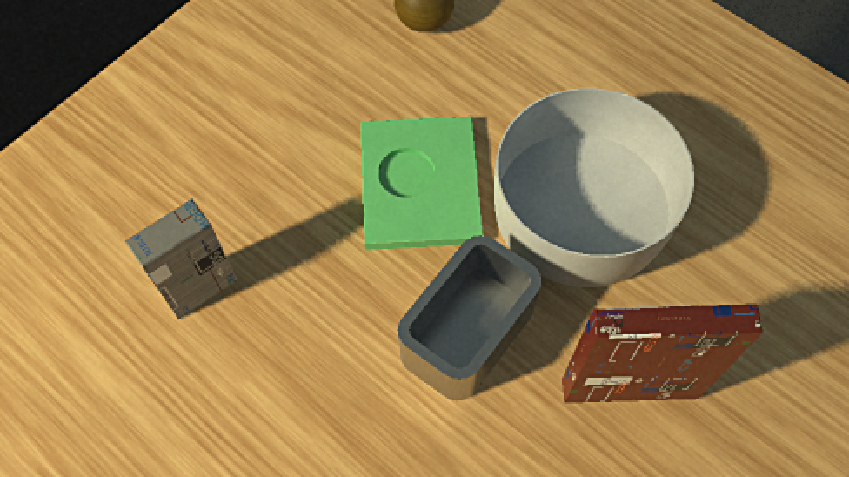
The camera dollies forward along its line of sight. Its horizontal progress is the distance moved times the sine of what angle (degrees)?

27°.

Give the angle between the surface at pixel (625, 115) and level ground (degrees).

88°.

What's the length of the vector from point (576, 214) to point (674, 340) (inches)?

5.9 inches.

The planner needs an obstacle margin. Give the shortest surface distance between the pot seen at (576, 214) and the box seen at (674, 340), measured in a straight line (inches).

2.1 inches.

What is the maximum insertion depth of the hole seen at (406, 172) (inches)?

0.2 inches.

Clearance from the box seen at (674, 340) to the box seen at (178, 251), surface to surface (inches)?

7.7 inches.

